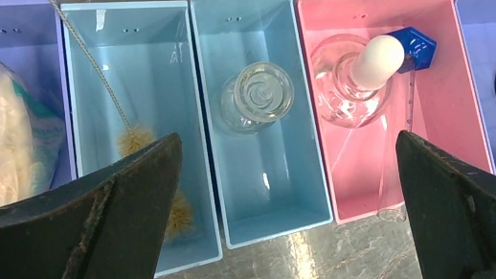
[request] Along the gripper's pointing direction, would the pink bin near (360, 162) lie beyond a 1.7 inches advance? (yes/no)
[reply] Yes.
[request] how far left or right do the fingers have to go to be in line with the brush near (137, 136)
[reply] I'd say 4.1 inches left.
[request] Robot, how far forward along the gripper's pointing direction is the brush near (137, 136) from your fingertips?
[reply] 2.4 inches more.
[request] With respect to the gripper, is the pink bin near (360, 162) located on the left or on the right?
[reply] Hmm, right.
